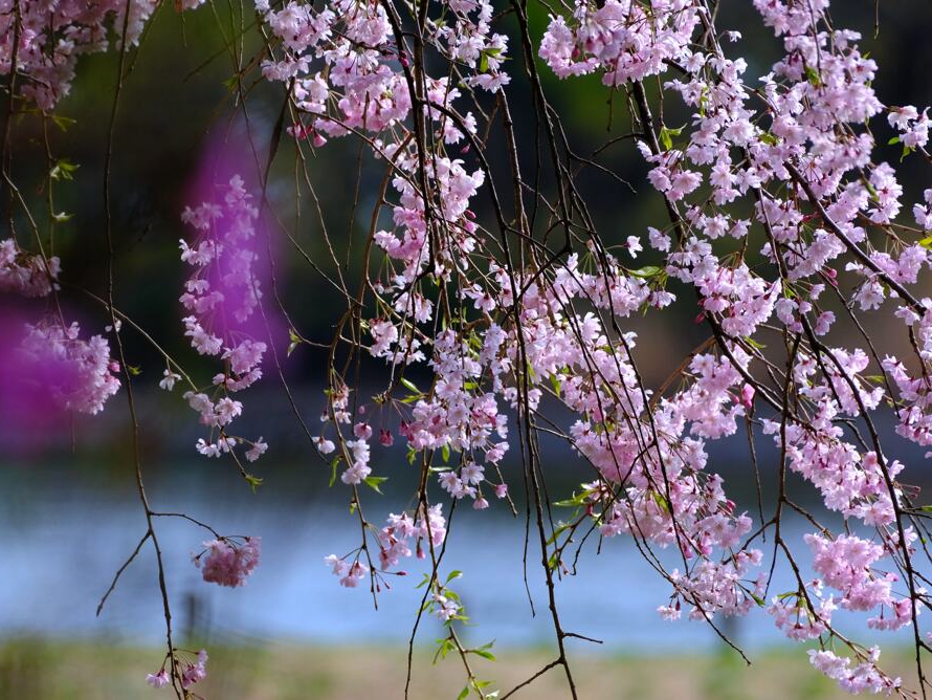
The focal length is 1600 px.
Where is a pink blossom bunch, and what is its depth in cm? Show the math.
Location: (223, 308)
Edges: (223, 181), (223, 452)
Size in the image = 452 − 181 = 271 px
Actual size ≈ 28.0 cm
Distance = focal length × actual size ÷ size in the image = 1600 × 28.0 ÷ 271 = 165.3 cm
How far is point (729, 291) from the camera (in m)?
1.521
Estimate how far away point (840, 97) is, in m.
1.392
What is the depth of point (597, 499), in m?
1.576
